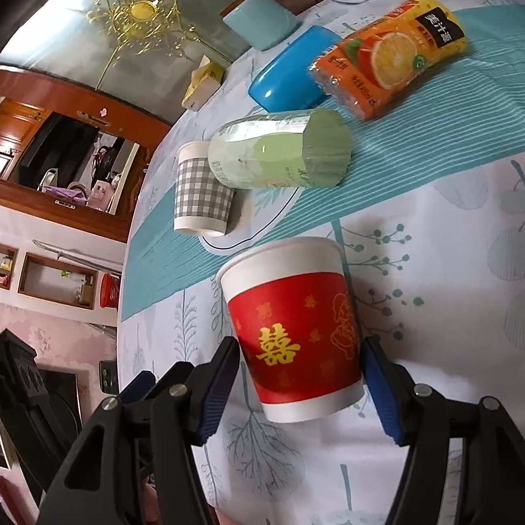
Planning a pinch grasp: is the red paper cup at (x=286, y=292) narrower than the 100 mm finger gap? Yes
Out of the orange juice bottle and the blue cup at (x=283, y=86), which one is the farther away? The more distant is the blue cup.
